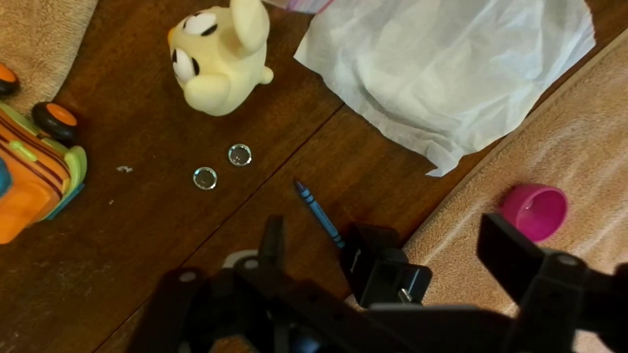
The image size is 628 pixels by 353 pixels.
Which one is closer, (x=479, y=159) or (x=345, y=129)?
(x=345, y=129)

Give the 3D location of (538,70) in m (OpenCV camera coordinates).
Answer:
(0.191, -0.093, 0.309)

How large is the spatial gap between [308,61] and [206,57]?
0.118 meters

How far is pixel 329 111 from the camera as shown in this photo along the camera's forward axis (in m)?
0.299

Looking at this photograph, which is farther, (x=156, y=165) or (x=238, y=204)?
(x=238, y=204)

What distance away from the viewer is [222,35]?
17.3cm

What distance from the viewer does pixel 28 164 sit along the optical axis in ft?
0.733

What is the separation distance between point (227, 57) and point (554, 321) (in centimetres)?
16.3

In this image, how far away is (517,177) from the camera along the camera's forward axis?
36.0cm

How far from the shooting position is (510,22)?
28.4cm

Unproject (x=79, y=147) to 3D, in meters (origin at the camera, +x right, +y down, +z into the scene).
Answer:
(-0.171, -0.023, 0.259)

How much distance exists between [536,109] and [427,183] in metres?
0.121

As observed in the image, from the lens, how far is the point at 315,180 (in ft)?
1.042

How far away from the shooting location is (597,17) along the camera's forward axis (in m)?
0.318

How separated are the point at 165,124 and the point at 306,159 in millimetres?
115

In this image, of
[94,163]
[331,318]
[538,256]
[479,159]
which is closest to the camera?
[331,318]

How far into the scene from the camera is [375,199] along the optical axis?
0.337 m

